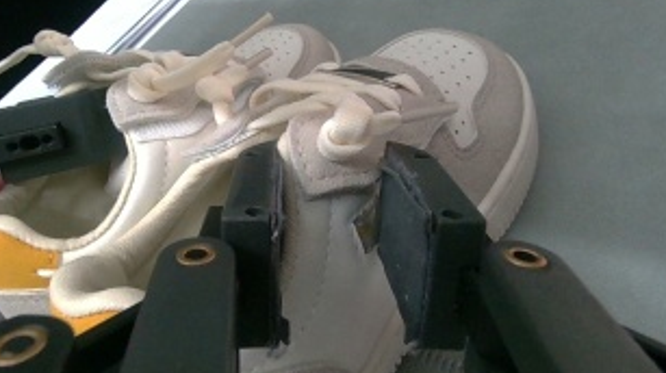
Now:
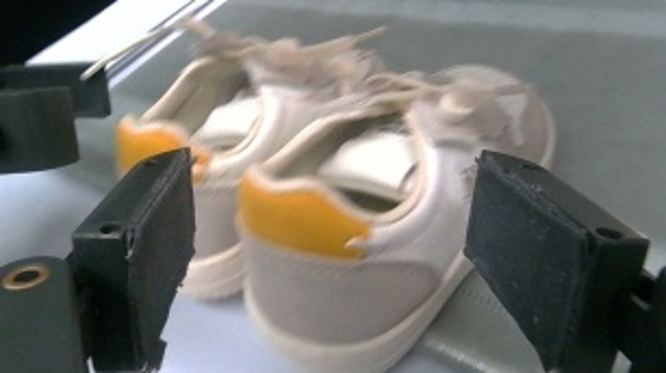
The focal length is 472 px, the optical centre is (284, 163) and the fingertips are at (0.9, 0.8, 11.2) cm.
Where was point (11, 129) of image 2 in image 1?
out of view
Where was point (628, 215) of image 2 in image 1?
[640, 223]
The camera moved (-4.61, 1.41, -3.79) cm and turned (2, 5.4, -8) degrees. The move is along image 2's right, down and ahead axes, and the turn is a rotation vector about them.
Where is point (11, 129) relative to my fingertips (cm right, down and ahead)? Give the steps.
Match in image 1: out of view, so can't triangulate
Estimated depth ≈ 12.8 cm
Right of the camera = (x − centre x) × depth / focal length = (11 − 284) × 12.8 / 472 = -7.4 cm
Down from the camera = (y − centre y) × depth / focal length = (129 − 163) × 12.8 / 472 = -0.9 cm
From the fingertips = (right, down, depth) − fingertips = (-7.4, -0.9, 12.8) − (0.9, 0.8, 11.2) = (-8.3, -1.7, 1.6) cm
Would closing now pinch that exact spot? no
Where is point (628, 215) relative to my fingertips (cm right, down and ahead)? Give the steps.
Match in image 1: (640, 223)
Lens distortion: small
With the camera's turn undone = (640, 223) rotated by (-2, -5.4, 8) degrees = (565, 279)
Disparity in y = 279 − 215 = 64 px
Pixels from centre = 279 − 163 = 116 px
Depth = (focal length × move down − pixels from centre × move ahead) / disparity = (472 × 1.41 − 116 × (-3.79)) / 64 = (665.52 − (-439.64)) / 64 = 1105.16 / 64 = 17.3 cm
Right of the camera = (x − centre x) × depth / focal length = (628 − 284) × 17.3 / 472 = 12.6 cm
Down from the camera = (y − centre y) × depth / focal length = (215 − 163) × 17.3 / 472 = 1.9 cm
From the fingertips = (right, down, depth) − fingertips = (12.6, 1.9, 17.3) − (0.9, 0.8, 11.2) = (11.7, 1.1, 6.1) cm
Would closing now pinch that exact spot? no
